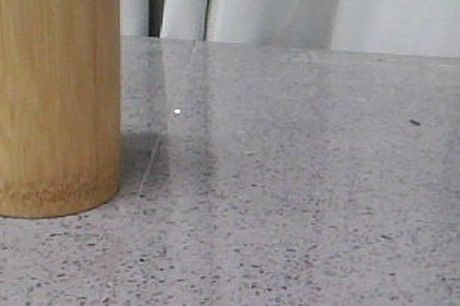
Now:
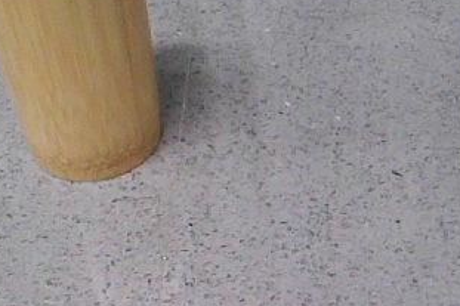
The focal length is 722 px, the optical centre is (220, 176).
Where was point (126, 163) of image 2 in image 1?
[73, 200]
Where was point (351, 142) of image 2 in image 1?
[332, 211]
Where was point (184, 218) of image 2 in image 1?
[134, 254]
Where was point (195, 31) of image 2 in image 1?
[166, 126]
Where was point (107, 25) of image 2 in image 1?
[77, 1]
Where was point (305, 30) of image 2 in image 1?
[281, 135]
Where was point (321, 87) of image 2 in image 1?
[299, 172]
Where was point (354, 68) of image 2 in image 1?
[333, 162]
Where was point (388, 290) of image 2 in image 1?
out of view
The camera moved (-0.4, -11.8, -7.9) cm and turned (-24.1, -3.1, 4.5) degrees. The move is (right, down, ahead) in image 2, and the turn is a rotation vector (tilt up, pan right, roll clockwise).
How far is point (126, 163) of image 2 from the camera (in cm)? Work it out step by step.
In image 1: (73, 200)
Lens distortion: small
With the camera's turn undone = (73, 200) rotated by (24.1, 3.1, -4.5) degrees = (94, -106)
Parallax in y = -106 − 163 = -269 px
Pixels from centre = -106 − 176 = -282 px
Depth = (focal length × move down − pixels from centre × move ahead) / parallax = (722 × (-11.8) − (-282) × (-7.9)) / (-269) = (-8519.6 − 2227.8) / (-269) = -10747.4 / (-269) = 40.0 cm
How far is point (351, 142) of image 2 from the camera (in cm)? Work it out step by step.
In image 1: (332, 211)
Lens distortion: small
With the camera's turn undone = (332, 211) rotated by (24.1, 3.1, -4.5) degrees = (373, -119)
Parallax in y = -119 − 142 = -261 px
Pixels from centre = -119 − 176 = -295 px
Depth = (focal length × move down − pixels from centre × move ahead) / parallax = (722 × (-11.8) − (-295) × (-7.9)) / (-261) = (-8519.6 − 2330.5) / (-261) = -10850.1 / (-261) = 41.6 cm
